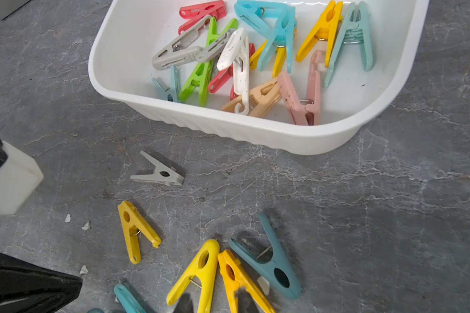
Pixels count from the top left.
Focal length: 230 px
Suppose the grey clothespin @ [165, 175] gets towed away from the orange clothespin @ [236, 279]. Which side of the grey clothespin @ [165, 175] is at the back, right or left?
[A] left
[B] right
-> B
Is the white storage box @ [142, 21]'s pixel x-coordinate less than half the image width?
[A] yes
[B] no
-> A
If a robot misplaced the orange clothespin @ [236, 279] onto the grey clothespin @ [165, 175]'s location, which direction in the image fixes it, left or right?
[A] left
[B] right
-> B
If someone wants to set a spoon beside the pink clothespin @ [305, 113] on the same side as the gripper, which side, right or left, in the camera's view should they use?
[A] right
[B] left
-> B
